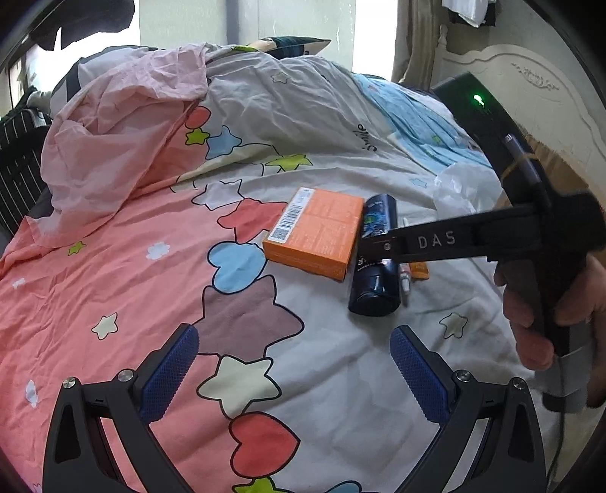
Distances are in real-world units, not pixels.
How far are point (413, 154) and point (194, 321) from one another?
1.569 feet

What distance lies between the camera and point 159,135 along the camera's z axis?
276mm

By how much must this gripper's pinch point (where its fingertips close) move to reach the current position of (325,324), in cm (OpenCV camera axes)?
(2.4, 1.5, 4.4)

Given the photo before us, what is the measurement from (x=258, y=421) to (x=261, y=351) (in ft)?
0.170

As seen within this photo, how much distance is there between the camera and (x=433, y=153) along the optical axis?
0.420m

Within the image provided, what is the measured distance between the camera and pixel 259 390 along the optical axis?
139mm

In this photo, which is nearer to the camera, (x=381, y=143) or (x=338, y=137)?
(x=338, y=137)

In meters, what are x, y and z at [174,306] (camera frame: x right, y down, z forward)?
(-0.103, 0.040, 0.179)

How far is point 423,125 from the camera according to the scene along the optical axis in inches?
18.25

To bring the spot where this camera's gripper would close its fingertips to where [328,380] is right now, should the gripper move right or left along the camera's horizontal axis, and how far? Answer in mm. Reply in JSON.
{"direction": "right", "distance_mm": 24}

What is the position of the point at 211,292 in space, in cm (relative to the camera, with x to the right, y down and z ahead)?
(-7.1, 2.8, 19.1)

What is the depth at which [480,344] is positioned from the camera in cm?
15.0

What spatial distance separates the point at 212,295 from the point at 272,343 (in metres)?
0.067

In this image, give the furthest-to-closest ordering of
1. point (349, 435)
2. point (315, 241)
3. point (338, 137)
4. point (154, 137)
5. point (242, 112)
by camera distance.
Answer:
1. point (338, 137)
2. point (242, 112)
3. point (154, 137)
4. point (315, 241)
5. point (349, 435)

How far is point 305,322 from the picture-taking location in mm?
176

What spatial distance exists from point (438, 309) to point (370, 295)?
79 mm

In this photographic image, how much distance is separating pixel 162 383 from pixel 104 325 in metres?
0.153

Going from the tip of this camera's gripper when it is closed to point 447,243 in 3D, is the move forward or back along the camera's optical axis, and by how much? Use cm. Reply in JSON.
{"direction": "back", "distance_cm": 4.3}

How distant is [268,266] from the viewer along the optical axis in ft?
0.692

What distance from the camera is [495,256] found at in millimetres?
72

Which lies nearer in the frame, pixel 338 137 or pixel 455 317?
pixel 455 317

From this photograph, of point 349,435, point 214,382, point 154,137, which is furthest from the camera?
point 154,137

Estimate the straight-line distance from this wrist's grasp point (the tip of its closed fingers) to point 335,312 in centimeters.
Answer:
6.1

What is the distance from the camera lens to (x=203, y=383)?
14.0 centimetres

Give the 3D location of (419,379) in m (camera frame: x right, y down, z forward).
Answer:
(0.051, 0.049, 0.077)

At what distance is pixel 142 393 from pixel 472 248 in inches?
5.45

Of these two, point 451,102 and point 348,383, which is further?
point 348,383
